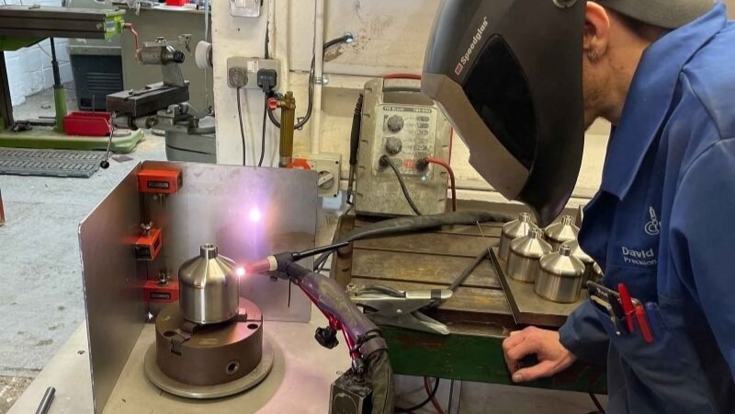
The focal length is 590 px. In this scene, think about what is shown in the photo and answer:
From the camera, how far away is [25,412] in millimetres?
964

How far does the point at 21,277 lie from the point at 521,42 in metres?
2.46

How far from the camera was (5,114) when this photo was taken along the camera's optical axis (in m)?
4.04

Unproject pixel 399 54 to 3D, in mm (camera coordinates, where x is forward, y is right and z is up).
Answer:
(1741, 94, 449)

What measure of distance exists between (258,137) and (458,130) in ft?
3.50

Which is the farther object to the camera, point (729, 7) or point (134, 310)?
point (729, 7)

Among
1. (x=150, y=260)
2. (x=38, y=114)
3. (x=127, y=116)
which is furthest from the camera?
(x=38, y=114)

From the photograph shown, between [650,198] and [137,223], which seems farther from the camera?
[137,223]

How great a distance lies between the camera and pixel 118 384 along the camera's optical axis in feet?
3.36

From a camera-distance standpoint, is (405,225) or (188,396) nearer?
(188,396)

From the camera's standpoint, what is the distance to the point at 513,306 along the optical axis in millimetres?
1054

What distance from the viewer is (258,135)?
1.76m

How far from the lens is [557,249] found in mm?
1156

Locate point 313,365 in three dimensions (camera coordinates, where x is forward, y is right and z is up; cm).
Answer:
(111, -10, -30)

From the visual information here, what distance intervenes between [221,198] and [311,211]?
0.18m

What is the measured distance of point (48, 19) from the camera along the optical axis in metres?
3.09

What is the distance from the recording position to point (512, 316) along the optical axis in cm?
104

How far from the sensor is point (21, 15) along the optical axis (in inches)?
123

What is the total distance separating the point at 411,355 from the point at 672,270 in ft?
1.55

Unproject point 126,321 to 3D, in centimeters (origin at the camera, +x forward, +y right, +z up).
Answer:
(109, -45, -21)

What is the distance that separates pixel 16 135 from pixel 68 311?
2207 millimetres

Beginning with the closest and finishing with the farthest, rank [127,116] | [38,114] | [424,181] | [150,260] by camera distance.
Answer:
[150,260], [424,181], [127,116], [38,114]

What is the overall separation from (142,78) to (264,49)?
122 inches
